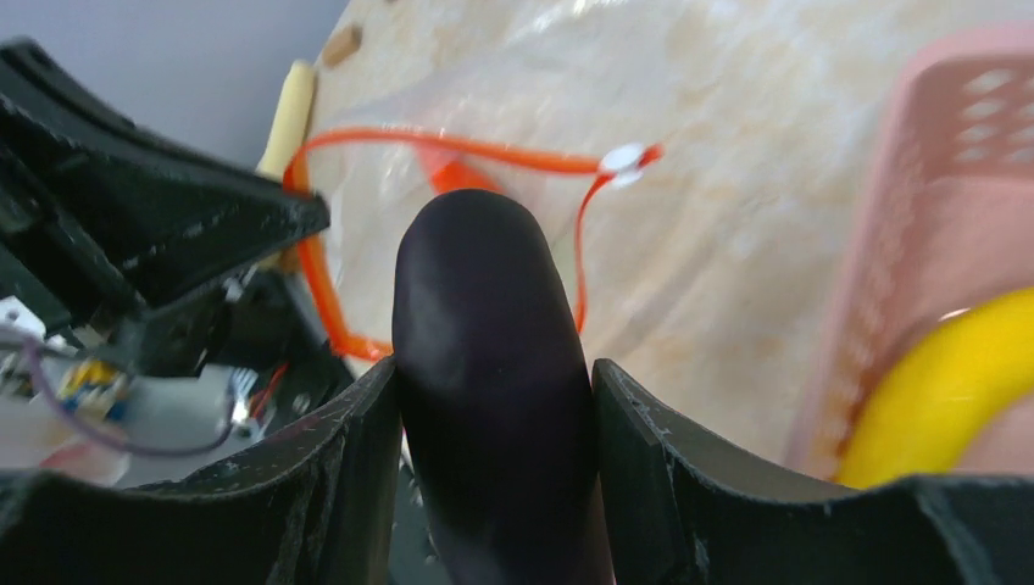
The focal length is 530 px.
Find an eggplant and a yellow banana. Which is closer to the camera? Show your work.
Eggplant: pixel (489, 358), depth ≈ 11.8 cm
Yellow banana: pixel (960, 378), depth ≈ 17.8 cm
Comparison: 11.8 < 17.8
Answer: eggplant
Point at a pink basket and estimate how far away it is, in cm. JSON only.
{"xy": [941, 240], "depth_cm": 22.2}
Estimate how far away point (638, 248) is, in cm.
30.8
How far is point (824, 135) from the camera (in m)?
0.260
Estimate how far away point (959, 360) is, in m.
0.180
